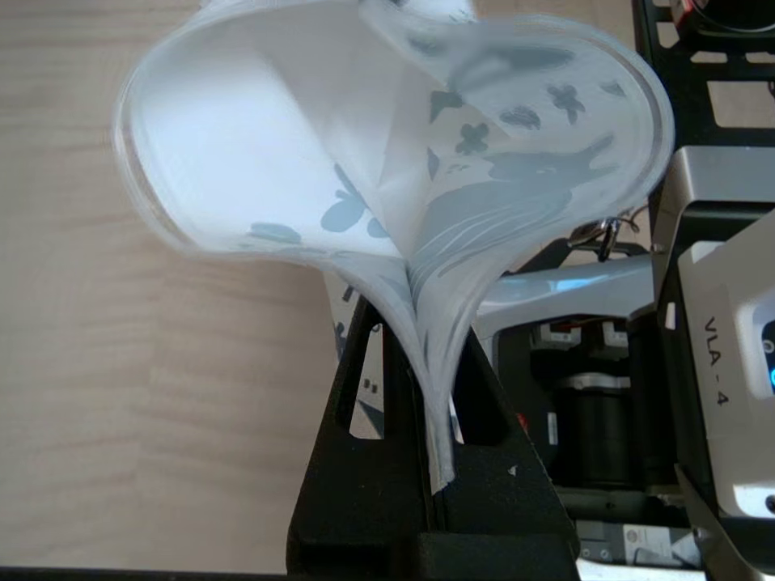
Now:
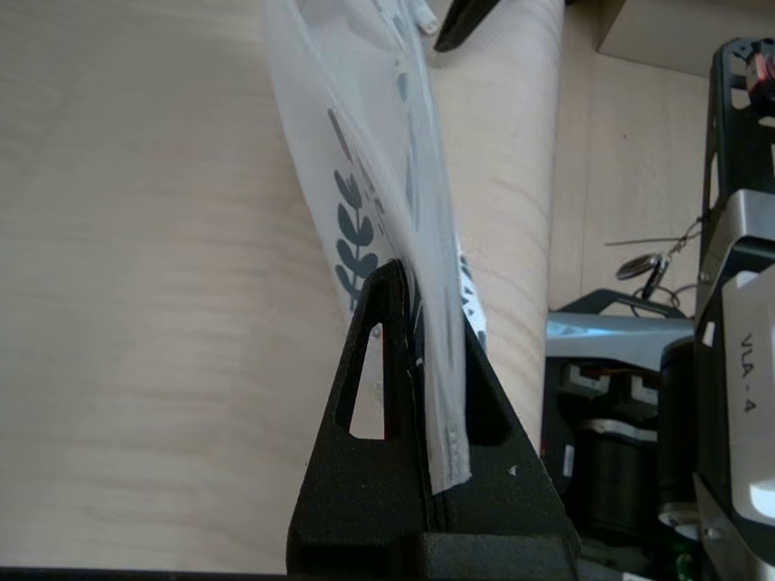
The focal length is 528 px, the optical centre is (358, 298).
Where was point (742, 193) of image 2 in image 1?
[684, 151]
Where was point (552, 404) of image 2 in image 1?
[525, 367]
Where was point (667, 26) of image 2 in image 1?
out of view
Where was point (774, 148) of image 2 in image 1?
[711, 87]
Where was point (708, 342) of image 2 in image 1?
[670, 325]
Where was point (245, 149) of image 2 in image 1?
[81, 302]
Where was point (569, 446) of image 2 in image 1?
[550, 413]
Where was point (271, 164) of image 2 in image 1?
[117, 316]
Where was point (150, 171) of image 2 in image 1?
out of view
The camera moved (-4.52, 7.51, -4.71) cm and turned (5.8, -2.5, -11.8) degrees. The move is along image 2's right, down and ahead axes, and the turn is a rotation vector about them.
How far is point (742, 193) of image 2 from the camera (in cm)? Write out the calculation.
In image 1: (684, 151)
Lens distortion: small
Corrected for the turn = (684, 151) rotated by (-5.8, 2.5, 11.8) degrees = (729, 276)
Parallax in y = 276 - 193 = 83 px
Pixels from centre = 276 - 298 = -22 px
Depth = (focal length * move down - pixels from centre * move ahead) / parallax = (528 * 7.51 - (-22) * (-4.71)) / 83 = (3965.28 - 103.62) / 83 = 3861.66 / 83 = 46.5 cm
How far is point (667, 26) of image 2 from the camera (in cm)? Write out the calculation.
In image 1: out of view, so can't triangulate
Depth by eye ~ 136.7 cm
